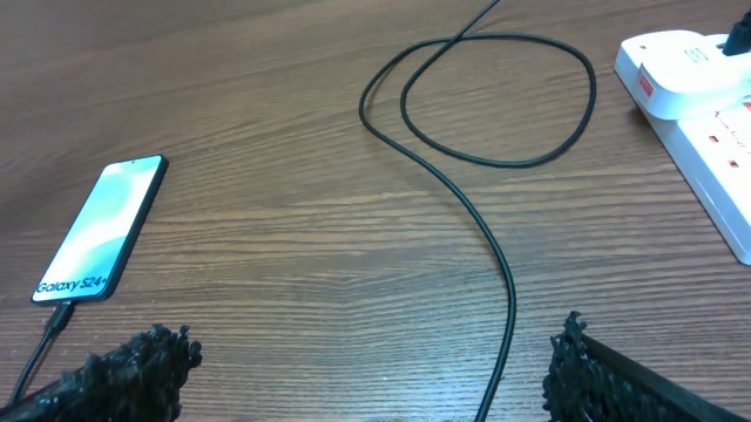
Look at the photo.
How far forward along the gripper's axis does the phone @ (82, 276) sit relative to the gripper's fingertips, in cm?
19.6 centimetres

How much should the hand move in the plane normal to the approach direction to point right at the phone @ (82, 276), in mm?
left by 249 millimetres; down by 115 millimetres

